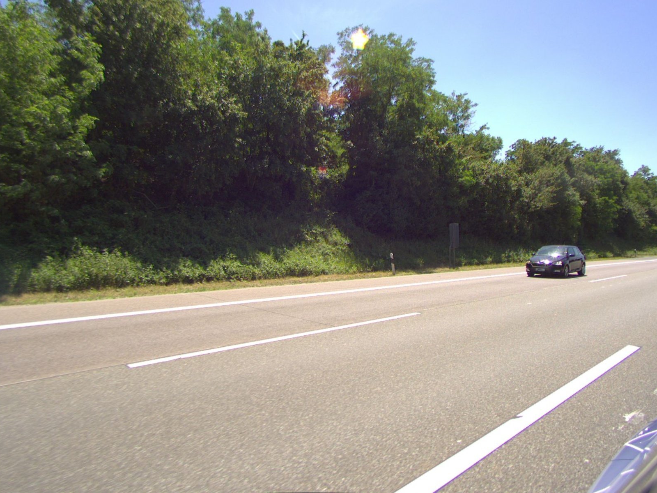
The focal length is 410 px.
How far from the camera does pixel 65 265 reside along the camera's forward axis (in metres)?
12.8

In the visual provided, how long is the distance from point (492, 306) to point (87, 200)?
1615 centimetres

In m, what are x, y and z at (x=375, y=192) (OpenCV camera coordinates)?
(3.07, -3.40, 26.78)

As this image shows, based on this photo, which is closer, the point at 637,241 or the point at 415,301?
the point at 415,301

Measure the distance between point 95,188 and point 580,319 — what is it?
18.4m

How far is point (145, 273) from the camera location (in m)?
14.1

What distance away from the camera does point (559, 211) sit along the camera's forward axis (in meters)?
46.3

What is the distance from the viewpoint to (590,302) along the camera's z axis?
10428 millimetres

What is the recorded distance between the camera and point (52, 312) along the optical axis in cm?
846

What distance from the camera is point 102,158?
17888 millimetres

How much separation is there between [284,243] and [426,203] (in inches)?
521

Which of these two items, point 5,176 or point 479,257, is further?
point 479,257

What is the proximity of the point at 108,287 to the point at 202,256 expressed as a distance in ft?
13.6

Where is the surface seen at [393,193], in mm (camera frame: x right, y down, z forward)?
(4194, -3316, 26802)

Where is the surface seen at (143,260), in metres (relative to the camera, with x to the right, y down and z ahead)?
(-6.84, 0.49, 14.81)

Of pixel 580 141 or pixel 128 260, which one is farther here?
pixel 580 141

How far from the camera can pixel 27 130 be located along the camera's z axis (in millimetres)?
12264

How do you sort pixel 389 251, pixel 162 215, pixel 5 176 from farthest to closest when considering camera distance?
pixel 389 251
pixel 162 215
pixel 5 176

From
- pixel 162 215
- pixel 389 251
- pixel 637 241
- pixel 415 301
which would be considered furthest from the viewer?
pixel 637 241

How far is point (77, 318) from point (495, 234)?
3497cm

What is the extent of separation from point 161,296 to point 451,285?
949cm

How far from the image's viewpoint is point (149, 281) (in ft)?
45.8

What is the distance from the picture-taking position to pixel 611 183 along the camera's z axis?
186ft
